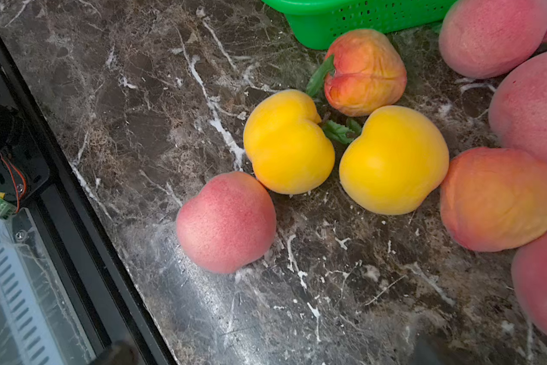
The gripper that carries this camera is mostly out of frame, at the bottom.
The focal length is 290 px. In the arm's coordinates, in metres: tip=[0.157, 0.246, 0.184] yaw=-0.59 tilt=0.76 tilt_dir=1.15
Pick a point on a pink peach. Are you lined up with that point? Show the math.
Pink peach: at (227, 223)
Where the gripper would land if lowered straight down: (308, 306)
Error right in the image: about -0.055 m
Error up in the image: about 0.059 m
Image right, in the arm's axes = (cos(yaw), sin(yaw)) = (cos(-0.59), sin(-0.59)) = (0.831, -0.556)
Image up, in the arm's axes = (-sin(yaw), cos(yaw)) = (0.556, 0.831)
Move = error right * image right + error up * image up = -0.055 * (0.831, -0.556) + 0.059 * (0.556, 0.831) = (-0.013, 0.080) m
Target = tip + move = (0.157, 0.246) + (-0.013, 0.080) = (0.144, 0.326) m
Distance to move = sqrt((-0.013)^2 + 0.080^2) = 0.081 m
Lined up (within 0.02 m)? 0.081 >= 0.02, so no
